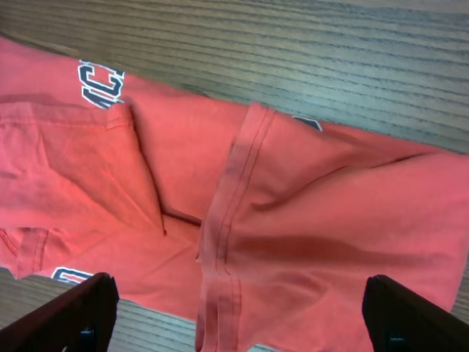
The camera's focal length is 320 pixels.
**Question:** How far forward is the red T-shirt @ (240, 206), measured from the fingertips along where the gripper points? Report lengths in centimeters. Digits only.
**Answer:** 14.5

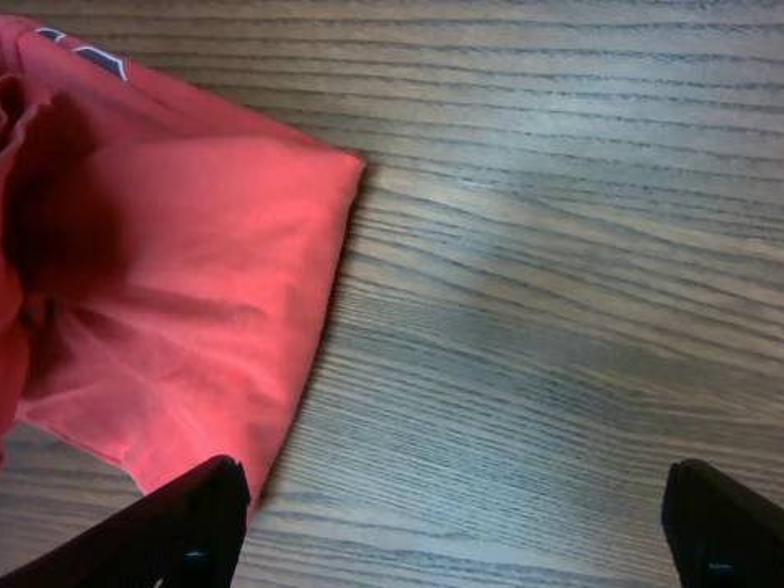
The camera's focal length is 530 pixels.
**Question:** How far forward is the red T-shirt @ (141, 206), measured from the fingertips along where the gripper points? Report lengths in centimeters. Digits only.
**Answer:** 15.8

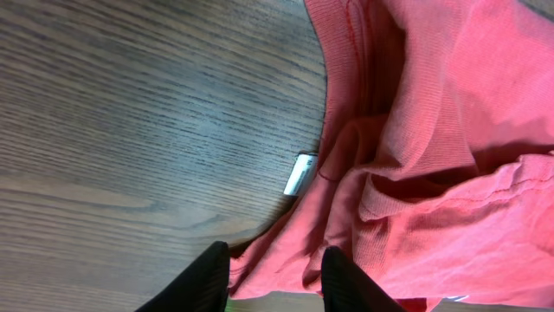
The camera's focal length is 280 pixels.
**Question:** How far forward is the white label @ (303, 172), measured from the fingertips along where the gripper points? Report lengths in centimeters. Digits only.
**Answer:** 7.0

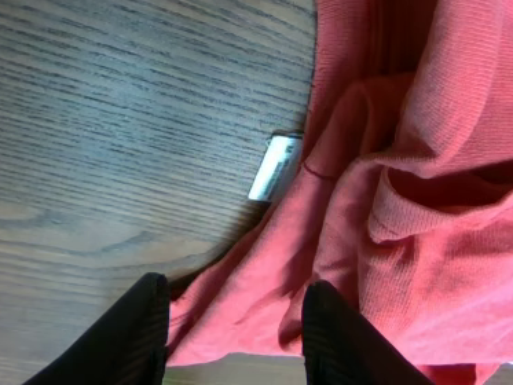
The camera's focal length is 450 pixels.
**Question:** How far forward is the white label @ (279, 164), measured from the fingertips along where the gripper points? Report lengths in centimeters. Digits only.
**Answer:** 7.0

